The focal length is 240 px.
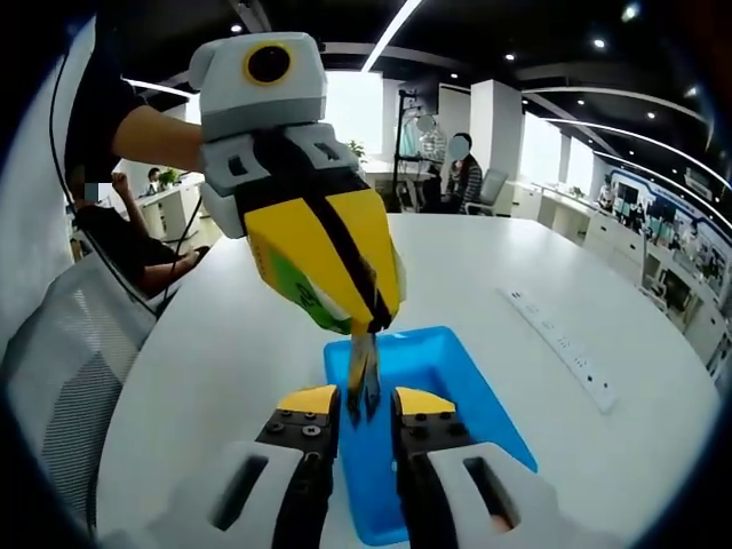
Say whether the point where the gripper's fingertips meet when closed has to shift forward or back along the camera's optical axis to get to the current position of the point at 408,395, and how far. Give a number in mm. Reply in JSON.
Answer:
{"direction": "back", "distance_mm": 29}

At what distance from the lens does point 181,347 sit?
238mm

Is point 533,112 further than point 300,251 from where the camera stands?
Yes

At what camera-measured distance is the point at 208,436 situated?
0.496ft

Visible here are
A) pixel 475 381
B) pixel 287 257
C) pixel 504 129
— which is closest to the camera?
pixel 287 257

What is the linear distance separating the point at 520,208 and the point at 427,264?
304.6 cm

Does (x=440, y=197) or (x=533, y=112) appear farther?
(x=533, y=112)

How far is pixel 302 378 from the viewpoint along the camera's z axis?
22.7 cm

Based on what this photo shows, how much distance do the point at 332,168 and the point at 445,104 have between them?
15.728ft

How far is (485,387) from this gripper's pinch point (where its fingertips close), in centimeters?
10.0

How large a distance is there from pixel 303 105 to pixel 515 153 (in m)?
4.631

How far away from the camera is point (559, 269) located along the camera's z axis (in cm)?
46.1

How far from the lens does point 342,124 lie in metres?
3.436

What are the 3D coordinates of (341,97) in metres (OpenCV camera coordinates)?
(-0.434, -3.066, 3.212)

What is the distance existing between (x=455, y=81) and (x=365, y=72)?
5.471 ft

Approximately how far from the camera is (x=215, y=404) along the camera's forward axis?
7.21 inches

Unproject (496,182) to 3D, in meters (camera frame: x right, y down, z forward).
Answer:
(1.203, -0.908, 1.885)

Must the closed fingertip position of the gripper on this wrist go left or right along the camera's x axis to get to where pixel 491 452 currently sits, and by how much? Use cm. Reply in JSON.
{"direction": "right", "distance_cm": 3.3}

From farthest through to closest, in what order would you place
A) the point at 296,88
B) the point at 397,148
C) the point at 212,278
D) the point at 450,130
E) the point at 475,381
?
the point at 450,130 > the point at 397,148 > the point at 212,278 > the point at 475,381 > the point at 296,88

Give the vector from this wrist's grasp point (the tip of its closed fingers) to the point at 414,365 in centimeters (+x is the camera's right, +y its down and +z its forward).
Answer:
(4.4, 2.5, 10.8)

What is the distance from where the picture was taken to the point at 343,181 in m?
0.090

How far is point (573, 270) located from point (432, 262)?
41.0cm

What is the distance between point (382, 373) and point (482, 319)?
0.573 feet

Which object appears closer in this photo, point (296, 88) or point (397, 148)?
point (296, 88)

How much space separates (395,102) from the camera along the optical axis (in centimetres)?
337.3

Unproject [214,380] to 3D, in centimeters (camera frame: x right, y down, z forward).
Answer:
(-16.5, 10.8, 20.8)

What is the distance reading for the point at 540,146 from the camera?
345.0 cm
